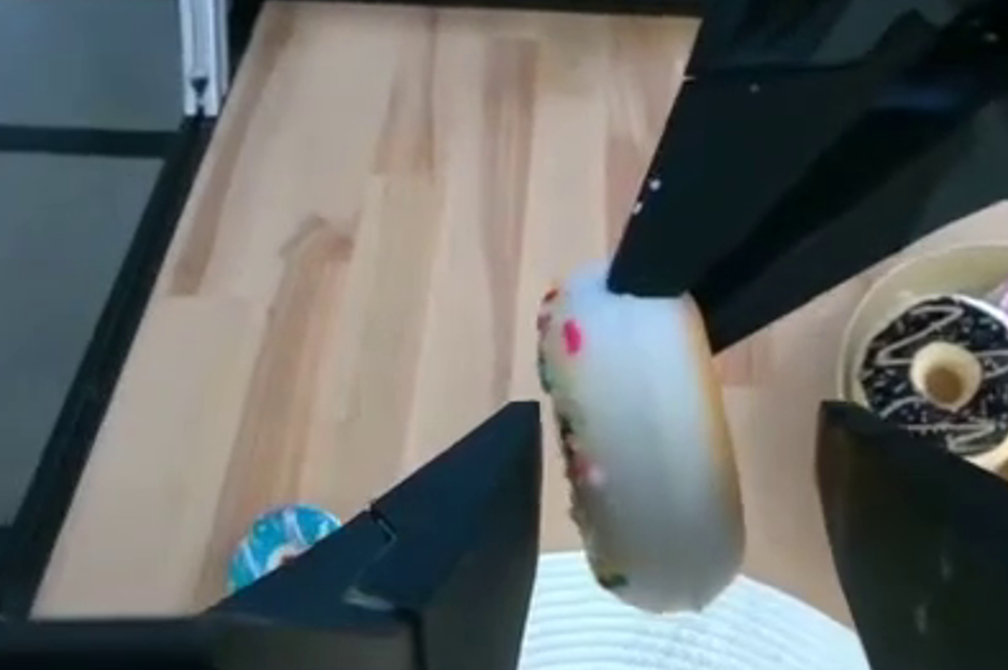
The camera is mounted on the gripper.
Can u tell how long the small white donut seen at (625, 356) is
Use a full sentence.
Answer: Lengthwise, the small white donut seen at (625, 356) comes in at around 0.044 meters.
What would you say the width of the small white donut seen at (625, 356) is? Use a full sentence.
Answer: The real width of the small white donut seen at (625, 356) is roughly 0.019 meters.
Farther one, the beige plate seen at (965, 269) or the small white donut seen at (625, 356)? Use a full sentence.
Answer: In this photo, of the beige plate seen at (965, 269) and the small white donut seen at (625, 356), the more distant one is the beige plate.
Give me the direct distance from the small white donut seen at (625, 356) to the beige plate seen at (965, 269). Use a full sentence.
Answer: The direct distance between the small white donut seen at (625, 356) and the beige plate seen at (965, 269) works out to 0.387 meters.
